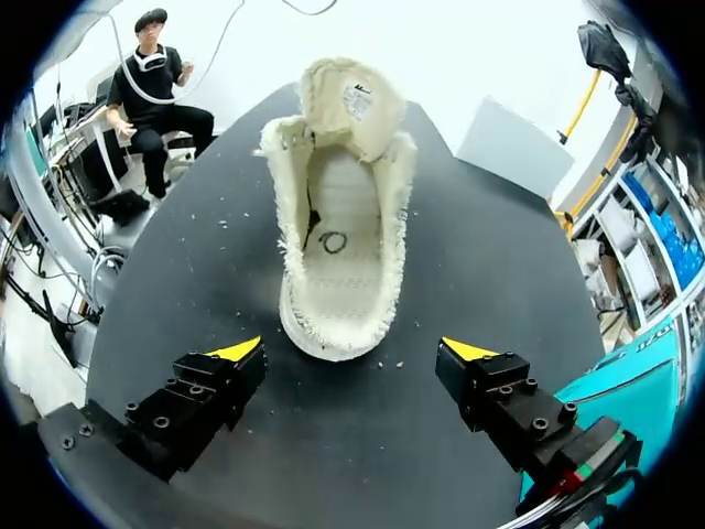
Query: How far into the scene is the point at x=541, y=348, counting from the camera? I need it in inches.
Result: 7.0 inches
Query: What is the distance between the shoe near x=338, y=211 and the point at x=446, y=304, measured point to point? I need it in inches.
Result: 5.0 inches
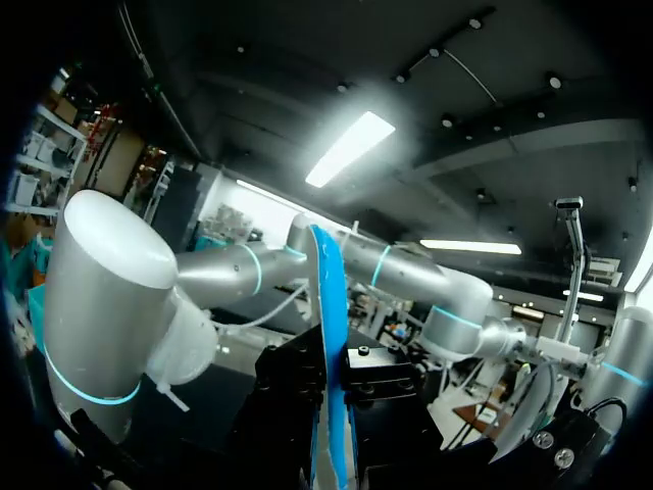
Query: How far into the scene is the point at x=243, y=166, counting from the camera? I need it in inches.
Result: 178.0 inches
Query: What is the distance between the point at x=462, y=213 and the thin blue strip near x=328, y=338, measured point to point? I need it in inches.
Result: 160.6 inches
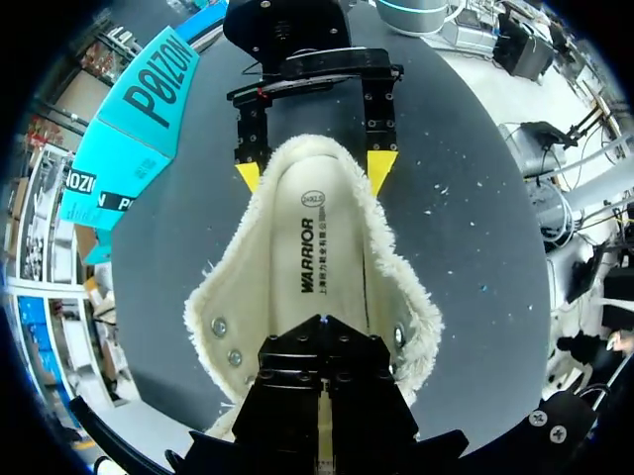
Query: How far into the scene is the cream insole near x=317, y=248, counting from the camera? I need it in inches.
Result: 5.4 inches
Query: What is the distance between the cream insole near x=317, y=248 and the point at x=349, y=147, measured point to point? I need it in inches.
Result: 3.8 inches
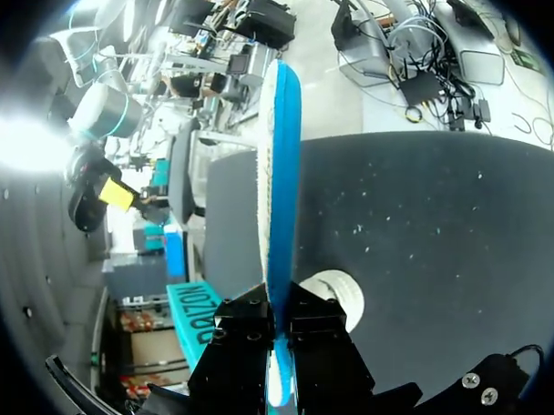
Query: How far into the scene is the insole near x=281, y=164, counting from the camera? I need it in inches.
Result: 2.7 inches
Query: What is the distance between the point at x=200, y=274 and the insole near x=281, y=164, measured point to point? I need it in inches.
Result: 58.8 inches
